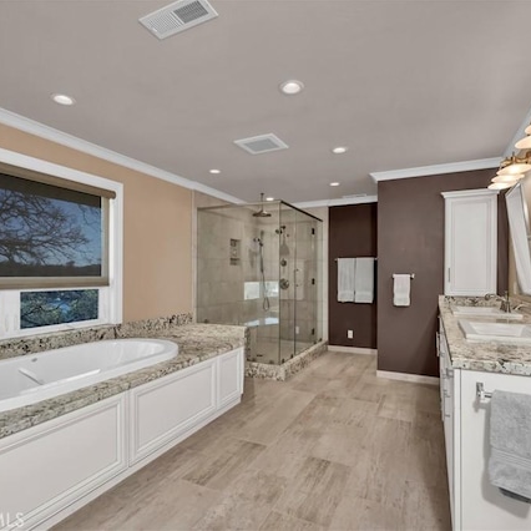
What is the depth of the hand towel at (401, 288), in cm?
414.8
